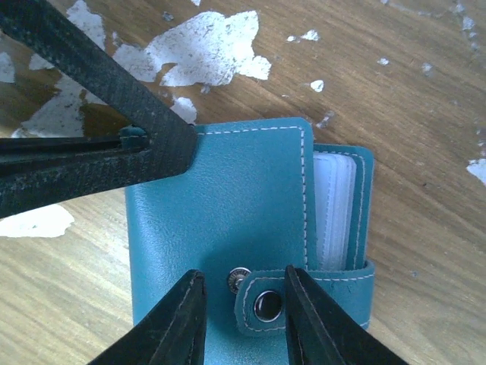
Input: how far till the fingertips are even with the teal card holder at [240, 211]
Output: 11 mm
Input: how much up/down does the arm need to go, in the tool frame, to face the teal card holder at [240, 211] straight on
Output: 21 mm up
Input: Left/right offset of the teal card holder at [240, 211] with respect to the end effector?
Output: 2 mm left
